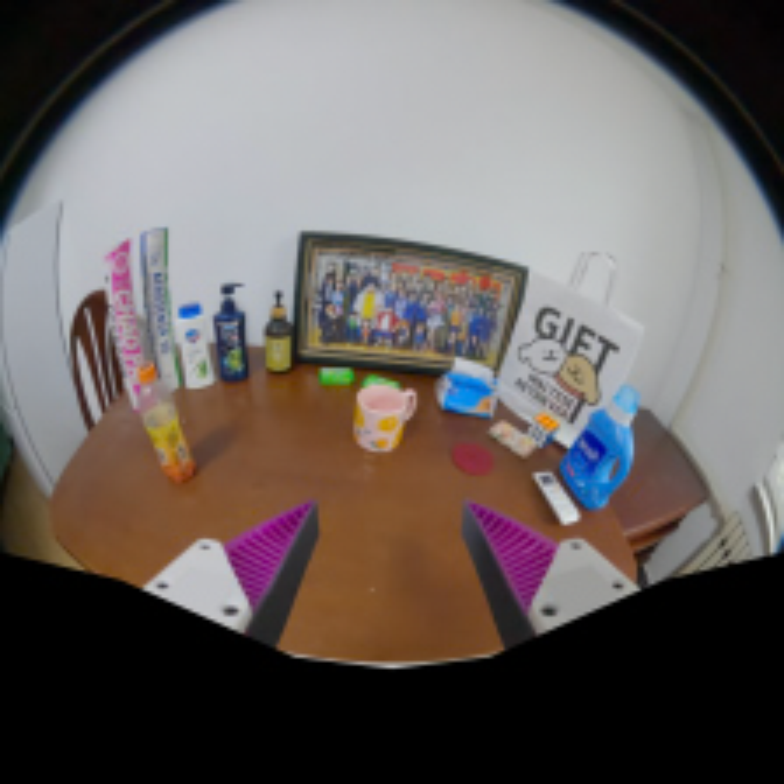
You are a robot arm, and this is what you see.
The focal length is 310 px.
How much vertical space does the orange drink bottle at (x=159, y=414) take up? 19.9 cm
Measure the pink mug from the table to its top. 9.7 cm
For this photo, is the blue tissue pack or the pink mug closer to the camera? The pink mug
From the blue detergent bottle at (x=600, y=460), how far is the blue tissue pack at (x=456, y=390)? 36.1 cm
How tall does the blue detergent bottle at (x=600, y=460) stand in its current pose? 22.2 cm
